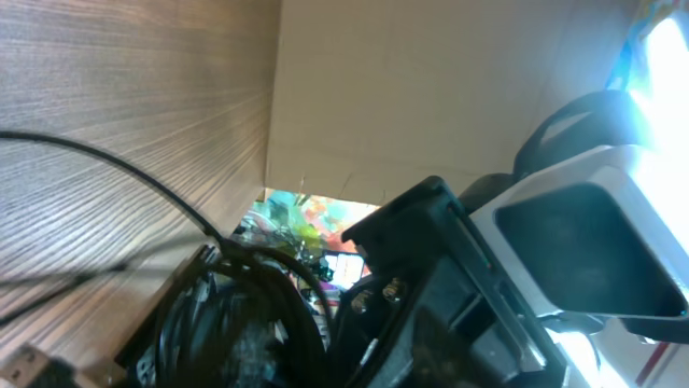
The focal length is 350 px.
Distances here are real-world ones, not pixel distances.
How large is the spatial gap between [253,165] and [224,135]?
9.13 inches

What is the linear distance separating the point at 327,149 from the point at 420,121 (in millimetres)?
245

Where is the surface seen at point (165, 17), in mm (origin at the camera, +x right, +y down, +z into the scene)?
(-188, -185, 362)

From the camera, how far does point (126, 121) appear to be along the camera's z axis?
13.02 inches

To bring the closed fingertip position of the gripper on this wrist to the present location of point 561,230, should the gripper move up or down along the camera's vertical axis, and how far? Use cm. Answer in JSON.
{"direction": "up", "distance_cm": 2.3}

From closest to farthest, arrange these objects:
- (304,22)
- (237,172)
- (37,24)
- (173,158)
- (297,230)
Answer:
(37,24) → (173,158) → (237,172) → (304,22) → (297,230)

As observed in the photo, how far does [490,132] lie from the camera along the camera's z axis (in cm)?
87.4

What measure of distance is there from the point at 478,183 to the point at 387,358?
5.92 inches

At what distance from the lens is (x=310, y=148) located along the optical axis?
2.995 feet

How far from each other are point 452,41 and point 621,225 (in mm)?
804

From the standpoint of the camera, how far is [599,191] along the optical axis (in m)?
0.093

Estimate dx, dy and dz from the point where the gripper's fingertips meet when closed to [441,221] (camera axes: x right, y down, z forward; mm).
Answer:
(39, -23, 41)

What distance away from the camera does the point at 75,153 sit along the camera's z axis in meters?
0.277

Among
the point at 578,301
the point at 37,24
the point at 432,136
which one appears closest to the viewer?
the point at 578,301

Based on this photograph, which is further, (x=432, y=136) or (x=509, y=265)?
(x=432, y=136)

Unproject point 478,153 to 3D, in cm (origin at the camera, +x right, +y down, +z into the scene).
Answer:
(34.3, -10.7, 89.8)

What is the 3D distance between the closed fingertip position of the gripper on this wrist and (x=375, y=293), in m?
0.060

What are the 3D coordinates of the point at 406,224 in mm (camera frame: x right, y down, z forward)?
(26, 12, 146)

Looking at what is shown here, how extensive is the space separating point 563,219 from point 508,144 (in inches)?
34.12

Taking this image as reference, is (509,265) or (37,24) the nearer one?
(509,265)

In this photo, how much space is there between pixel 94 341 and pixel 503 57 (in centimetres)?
89.5

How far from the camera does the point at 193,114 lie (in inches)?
18.35

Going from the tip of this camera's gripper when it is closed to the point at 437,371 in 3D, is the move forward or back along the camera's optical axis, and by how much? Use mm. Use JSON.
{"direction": "back", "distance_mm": 26}

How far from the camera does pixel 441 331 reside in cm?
7.5

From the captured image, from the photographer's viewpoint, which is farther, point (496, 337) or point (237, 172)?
point (237, 172)

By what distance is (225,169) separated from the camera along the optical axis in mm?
629

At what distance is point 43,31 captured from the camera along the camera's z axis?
23.1 centimetres
